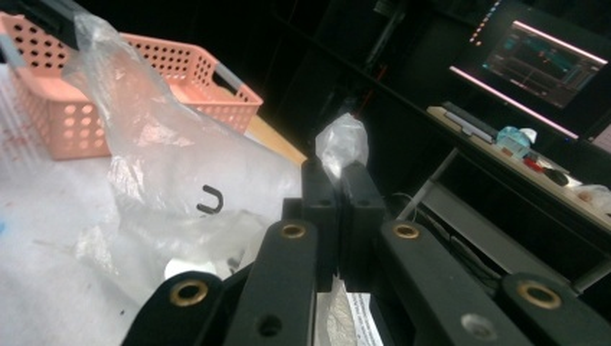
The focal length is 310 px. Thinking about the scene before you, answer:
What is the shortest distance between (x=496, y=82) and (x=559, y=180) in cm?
51.9

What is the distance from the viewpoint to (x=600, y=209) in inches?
39.89

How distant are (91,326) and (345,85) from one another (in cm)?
188.6

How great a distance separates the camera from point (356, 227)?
3.05 inches

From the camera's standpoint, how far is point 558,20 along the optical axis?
1237 millimetres

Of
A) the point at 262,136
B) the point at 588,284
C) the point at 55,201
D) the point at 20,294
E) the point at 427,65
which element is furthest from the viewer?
the point at 427,65

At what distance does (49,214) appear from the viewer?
0.295m

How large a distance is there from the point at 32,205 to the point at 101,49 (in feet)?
0.611

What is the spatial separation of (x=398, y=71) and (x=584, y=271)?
54.54 inches

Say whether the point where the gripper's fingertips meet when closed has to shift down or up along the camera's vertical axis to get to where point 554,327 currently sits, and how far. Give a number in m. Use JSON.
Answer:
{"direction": "down", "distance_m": 0.018}

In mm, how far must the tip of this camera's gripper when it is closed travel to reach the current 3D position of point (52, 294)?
259

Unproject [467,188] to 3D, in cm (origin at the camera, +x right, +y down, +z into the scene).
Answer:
(80.7, 7.6, 154.7)

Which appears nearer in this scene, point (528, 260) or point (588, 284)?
point (588, 284)

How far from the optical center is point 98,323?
240 mm

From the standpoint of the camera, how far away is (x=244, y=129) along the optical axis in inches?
20.77

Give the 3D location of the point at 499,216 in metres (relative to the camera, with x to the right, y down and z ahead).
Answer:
(0.927, 0.211, 1.484)

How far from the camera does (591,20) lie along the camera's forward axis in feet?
4.789

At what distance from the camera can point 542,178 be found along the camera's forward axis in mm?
1064

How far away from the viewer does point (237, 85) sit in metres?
0.538

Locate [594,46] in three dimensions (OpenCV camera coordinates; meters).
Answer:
(1.102, -0.480, 1.188)

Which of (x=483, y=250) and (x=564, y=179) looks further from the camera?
(x=483, y=250)

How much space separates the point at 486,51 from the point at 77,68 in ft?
5.230

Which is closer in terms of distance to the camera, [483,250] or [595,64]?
[595,64]

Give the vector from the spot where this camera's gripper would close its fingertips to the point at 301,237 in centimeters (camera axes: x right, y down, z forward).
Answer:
(-0.9, 0.8, -4.2)

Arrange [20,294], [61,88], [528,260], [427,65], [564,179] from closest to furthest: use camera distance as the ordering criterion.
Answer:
1. [20,294]
2. [61,88]
3. [564,179]
4. [528,260]
5. [427,65]

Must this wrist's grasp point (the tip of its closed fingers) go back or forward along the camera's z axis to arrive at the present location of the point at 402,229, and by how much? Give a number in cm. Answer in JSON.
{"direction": "back", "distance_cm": 3.9}

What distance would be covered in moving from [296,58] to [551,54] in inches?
42.23
